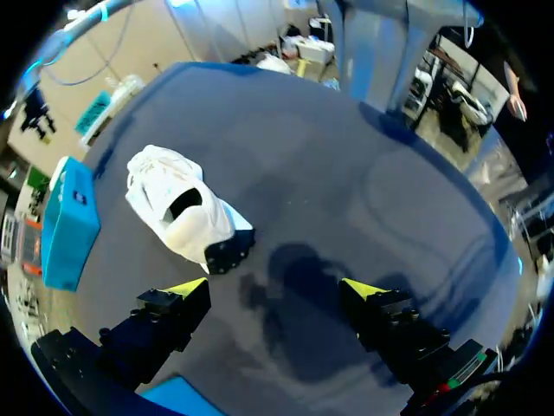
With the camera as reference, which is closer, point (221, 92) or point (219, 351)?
point (219, 351)

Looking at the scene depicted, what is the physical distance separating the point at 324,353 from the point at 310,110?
41.5 cm

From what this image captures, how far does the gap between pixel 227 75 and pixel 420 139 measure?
1.782 ft

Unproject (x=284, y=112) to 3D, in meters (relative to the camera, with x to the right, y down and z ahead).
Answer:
(0.018, -0.202, 0.330)

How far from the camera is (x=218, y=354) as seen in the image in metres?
0.199

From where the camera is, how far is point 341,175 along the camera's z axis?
267 millimetres

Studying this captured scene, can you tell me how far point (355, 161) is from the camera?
0.271 meters

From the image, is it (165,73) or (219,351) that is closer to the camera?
(219,351)

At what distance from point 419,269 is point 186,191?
1.135 feet

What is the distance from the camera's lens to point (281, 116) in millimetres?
327

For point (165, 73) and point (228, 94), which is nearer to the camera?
point (228, 94)

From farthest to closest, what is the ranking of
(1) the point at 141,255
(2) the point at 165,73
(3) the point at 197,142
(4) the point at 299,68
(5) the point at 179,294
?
(4) the point at 299,68, (2) the point at 165,73, (3) the point at 197,142, (1) the point at 141,255, (5) the point at 179,294

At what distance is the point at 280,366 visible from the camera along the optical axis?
0.184m

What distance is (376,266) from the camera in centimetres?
21.4

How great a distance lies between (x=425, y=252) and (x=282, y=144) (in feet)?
0.974

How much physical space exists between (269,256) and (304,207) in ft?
0.273

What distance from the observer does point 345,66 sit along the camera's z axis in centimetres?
50.4

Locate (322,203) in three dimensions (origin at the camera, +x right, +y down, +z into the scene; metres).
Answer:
(0.067, -0.013, 0.256)

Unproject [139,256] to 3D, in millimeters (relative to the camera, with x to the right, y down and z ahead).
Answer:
(-259, 83, 272)

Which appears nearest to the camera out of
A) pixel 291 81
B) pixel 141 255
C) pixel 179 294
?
pixel 179 294

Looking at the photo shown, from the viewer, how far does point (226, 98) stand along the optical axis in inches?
14.96

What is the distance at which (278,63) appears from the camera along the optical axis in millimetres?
1385

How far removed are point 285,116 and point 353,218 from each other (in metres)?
0.233
